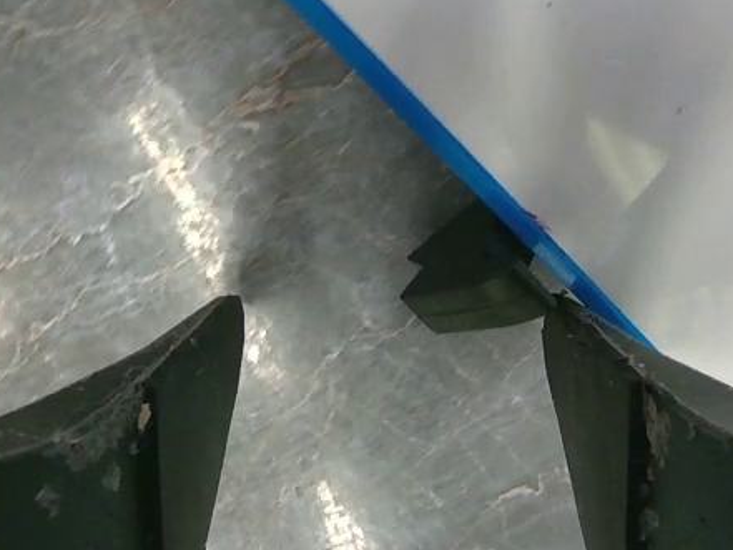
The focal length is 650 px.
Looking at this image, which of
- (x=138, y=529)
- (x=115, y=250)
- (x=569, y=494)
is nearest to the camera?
(x=138, y=529)

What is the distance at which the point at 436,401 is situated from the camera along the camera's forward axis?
0.568ft

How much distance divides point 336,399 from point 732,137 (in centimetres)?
11.5

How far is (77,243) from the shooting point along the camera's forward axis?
155mm

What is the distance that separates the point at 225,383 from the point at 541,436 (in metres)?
0.09

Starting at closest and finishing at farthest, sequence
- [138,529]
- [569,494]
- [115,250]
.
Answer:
1. [138,529]
2. [115,250]
3. [569,494]

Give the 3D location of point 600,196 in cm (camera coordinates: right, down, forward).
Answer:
(5.5, -1.8, 14.8)

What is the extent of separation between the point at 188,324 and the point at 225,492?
0.258 ft

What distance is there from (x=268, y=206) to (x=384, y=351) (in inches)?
1.86

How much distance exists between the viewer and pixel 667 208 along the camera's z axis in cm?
14.9

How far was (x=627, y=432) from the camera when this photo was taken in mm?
97

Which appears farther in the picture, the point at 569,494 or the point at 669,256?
the point at 569,494

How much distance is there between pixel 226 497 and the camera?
0.19 m

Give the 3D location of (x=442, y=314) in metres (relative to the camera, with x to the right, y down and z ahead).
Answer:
(0.018, 0.009, 0.154)

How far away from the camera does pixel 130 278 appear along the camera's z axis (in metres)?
0.16

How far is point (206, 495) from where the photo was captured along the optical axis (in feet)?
0.41

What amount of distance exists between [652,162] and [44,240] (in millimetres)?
142

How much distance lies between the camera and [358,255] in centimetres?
15.5

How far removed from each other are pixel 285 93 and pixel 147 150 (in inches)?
1.32

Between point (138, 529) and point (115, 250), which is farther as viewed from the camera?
point (115, 250)

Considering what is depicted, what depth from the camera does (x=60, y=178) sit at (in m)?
0.15

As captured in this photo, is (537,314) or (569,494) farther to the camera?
(569,494)

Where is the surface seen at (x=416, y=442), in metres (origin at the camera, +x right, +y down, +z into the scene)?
(0.014, 0.045, 0.179)
